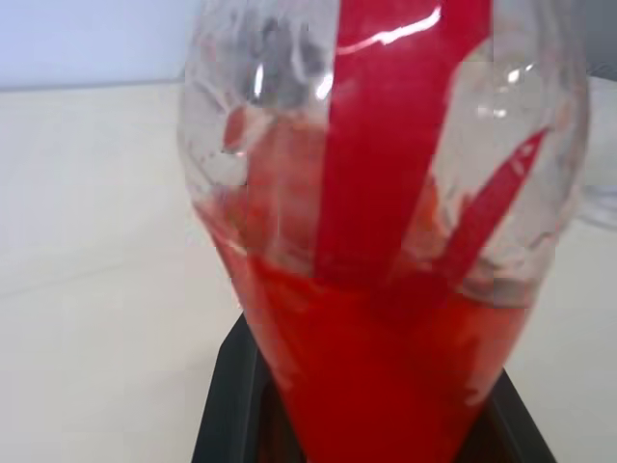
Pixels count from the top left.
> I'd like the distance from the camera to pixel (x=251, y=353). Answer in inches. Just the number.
2.7
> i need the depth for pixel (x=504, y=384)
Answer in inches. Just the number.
2.8
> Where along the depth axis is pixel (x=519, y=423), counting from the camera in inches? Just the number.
2.5
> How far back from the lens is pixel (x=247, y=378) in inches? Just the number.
2.5
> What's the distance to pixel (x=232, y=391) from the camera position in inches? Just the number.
2.4
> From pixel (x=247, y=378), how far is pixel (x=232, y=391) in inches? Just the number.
0.1
